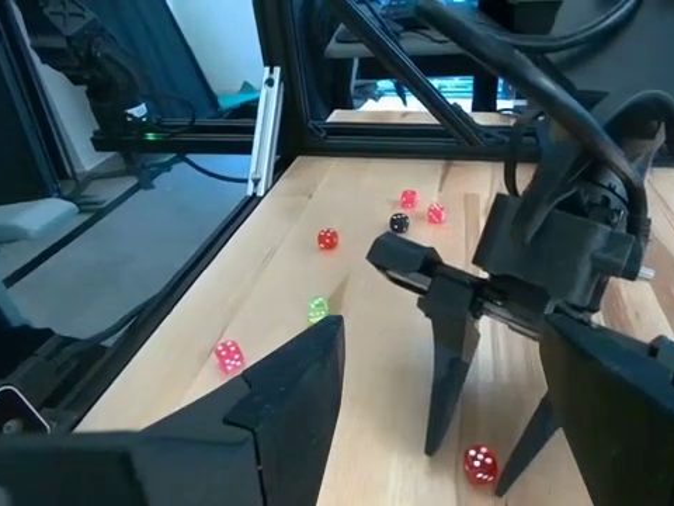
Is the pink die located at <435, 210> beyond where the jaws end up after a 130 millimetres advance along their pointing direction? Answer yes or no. yes
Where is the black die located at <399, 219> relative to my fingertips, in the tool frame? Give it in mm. left by 18 millimetres; down by 63 millimetres; forward by 304 millimetres
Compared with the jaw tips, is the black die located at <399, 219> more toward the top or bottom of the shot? top
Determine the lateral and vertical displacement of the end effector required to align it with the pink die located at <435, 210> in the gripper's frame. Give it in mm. right by 17 millimetres; down by 58 millimetres
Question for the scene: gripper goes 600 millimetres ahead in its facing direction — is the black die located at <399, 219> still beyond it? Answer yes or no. no
